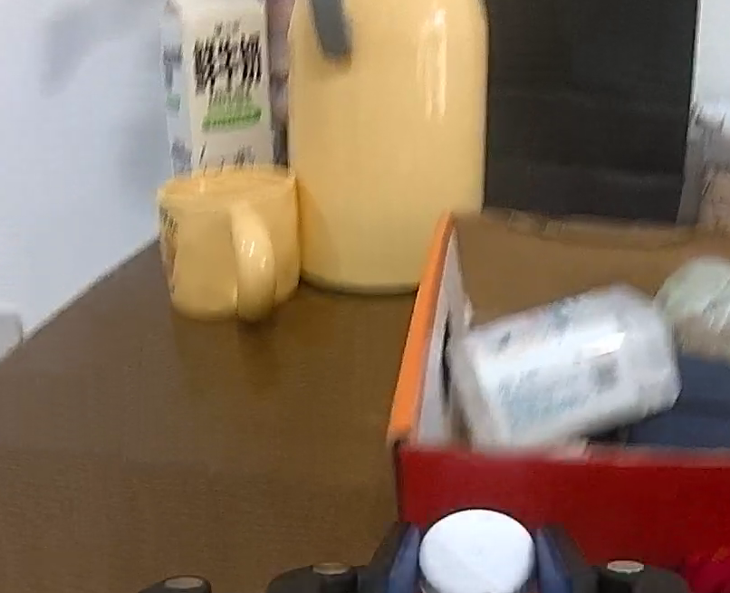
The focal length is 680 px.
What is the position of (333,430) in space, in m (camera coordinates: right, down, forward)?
(-0.015, 0.061, 0.309)

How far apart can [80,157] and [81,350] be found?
17.46 inches

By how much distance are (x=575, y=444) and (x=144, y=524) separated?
174mm

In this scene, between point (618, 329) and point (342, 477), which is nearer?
point (618, 329)

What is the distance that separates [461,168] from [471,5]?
0.370 feet

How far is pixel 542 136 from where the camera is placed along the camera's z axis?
53.4cm

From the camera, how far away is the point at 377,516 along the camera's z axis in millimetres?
251

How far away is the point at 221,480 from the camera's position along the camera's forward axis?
277 mm

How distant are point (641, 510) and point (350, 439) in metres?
0.156

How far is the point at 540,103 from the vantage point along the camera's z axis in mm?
526

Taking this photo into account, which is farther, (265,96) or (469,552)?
(265,96)

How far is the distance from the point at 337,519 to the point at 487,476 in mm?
99

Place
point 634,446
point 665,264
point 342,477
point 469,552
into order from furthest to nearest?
point 665,264
point 342,477
point 634,446
point 469,552

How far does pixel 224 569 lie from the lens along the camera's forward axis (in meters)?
0.229

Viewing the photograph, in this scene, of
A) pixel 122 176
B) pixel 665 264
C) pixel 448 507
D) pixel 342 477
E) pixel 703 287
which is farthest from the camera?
pixel 122 176

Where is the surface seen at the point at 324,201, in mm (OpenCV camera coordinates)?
(-27, -63, 447)

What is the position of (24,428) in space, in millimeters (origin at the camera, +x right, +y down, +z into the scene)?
(-183, 64, 323)

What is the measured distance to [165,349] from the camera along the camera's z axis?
39.6cm

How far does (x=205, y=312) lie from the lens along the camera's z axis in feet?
1.428

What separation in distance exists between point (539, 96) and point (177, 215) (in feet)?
0.986

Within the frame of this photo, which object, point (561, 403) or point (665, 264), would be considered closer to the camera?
point (561, 403)

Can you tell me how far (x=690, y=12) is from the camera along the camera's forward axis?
45.7 centimetres

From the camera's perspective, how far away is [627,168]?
52.1 cm
